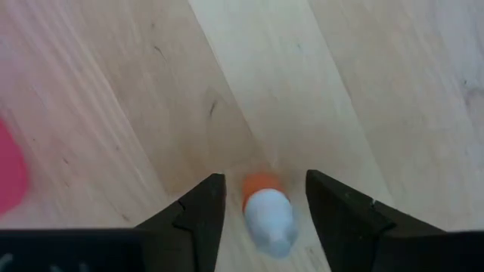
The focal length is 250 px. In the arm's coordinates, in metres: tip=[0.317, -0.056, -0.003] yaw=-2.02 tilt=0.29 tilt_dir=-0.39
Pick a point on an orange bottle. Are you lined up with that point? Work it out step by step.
Orange bottle: pixel (266, 210)
Going straight down, the gripper lands at: (266, 179)
Error right in the image ≈ -0.002 m
Error up in the image ≈ -0.005 m
Image right, in the arm's axes = (cos(yaw), sin(yaw)) = (cos(-2.02), sin(-2.02)) = (-0.434, -0.901)
Image up, in the arm's axes = (-sin(yaw), cos(yaw)) = (0.901, -0.434)
Move = error right × image right + error up × image up = -0.002 × (-0.434, -0.901) + (-0.005) × (0.901, -0.434) = (-0.004, 0.004) m
New position = tip + move = (0.317, -0.056) + (-0.004, 0.004) = (0.313, -0.052) m
Length of the move = √((-0.004)² + 0.004²) = 0.006 m
Lined up (within 0.02 m)? 0.006 < 0.02, so yes
